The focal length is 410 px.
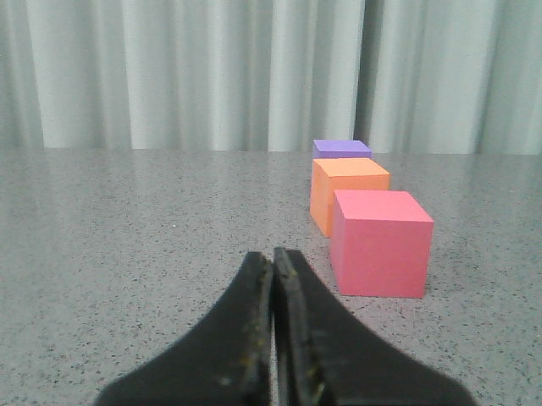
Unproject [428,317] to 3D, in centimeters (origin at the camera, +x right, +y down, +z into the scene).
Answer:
(10.4, 8.9, 27.8)

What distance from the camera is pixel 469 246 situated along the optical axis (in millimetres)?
381

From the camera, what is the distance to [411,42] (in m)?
0.69

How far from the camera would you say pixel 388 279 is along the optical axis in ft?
0.97

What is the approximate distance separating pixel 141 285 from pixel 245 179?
270 millimetres

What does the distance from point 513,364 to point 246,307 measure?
0.22 m

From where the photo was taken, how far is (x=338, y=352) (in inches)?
2.69

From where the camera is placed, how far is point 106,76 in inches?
27.43

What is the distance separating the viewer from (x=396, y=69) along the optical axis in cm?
68.8

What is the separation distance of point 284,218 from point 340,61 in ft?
1.17

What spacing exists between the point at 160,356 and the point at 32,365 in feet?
0.69

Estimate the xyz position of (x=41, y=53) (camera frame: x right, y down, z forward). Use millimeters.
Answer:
(-356, -202, 647)

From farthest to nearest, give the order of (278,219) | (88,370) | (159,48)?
(159,48) > (278,219) > (88,370)

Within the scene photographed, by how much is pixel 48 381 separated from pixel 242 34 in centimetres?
57.4

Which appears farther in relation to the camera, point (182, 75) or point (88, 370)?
point (182, 75)

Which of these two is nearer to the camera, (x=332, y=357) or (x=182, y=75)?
(x=332, y=357)

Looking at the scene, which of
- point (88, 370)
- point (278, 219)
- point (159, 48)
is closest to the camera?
point (88, 370)

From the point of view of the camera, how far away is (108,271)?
0.33 m

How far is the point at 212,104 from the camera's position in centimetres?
68.9

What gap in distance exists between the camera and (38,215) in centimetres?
42.7

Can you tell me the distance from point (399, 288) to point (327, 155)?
20.9cm

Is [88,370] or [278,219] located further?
[278,219]

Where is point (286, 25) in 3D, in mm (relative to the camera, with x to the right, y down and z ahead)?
(23, -247, 649)
